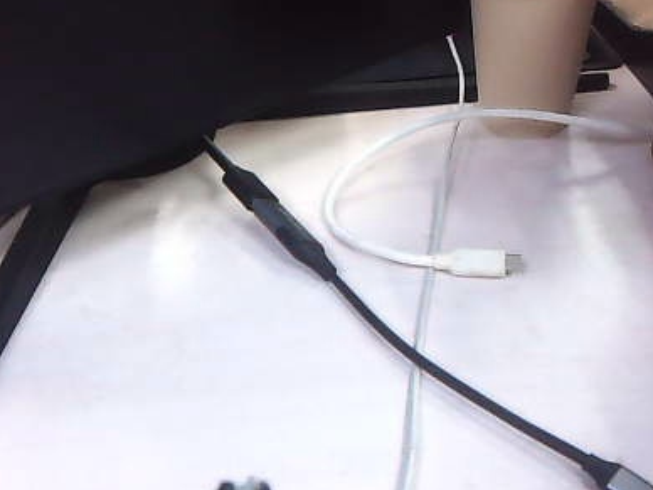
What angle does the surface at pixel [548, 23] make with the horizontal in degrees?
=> 79
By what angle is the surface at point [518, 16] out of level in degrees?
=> 79
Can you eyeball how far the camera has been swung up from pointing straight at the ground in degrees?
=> 54
